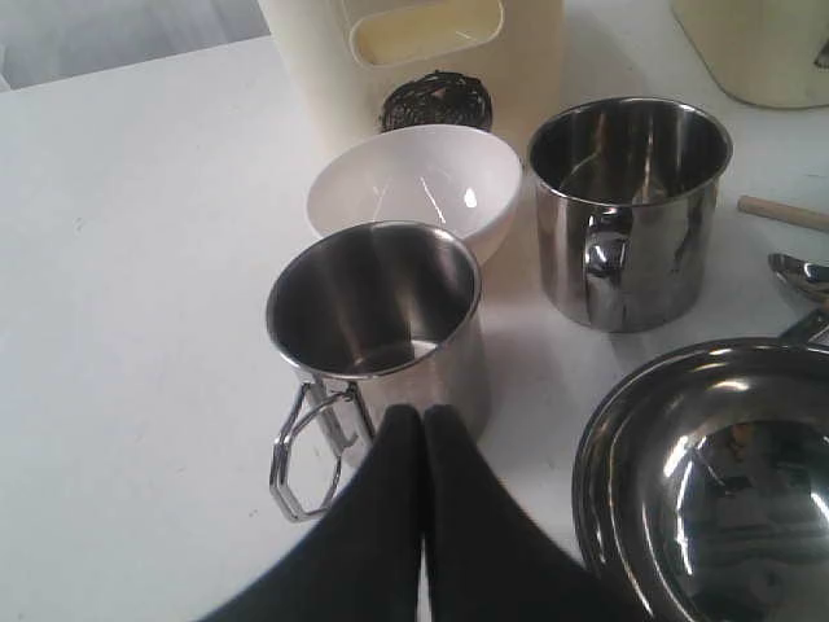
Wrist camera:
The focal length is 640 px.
Operator: If the image were mistakenly rotated 180 degrees, which side of centre would the steel mug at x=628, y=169 land on, left or right?
Robot: Left.
Operator: From the middle of the image, which direction, right or left, should a sideways sweep go so that it meets the steel mug on its way to the border?
Robot: Right.
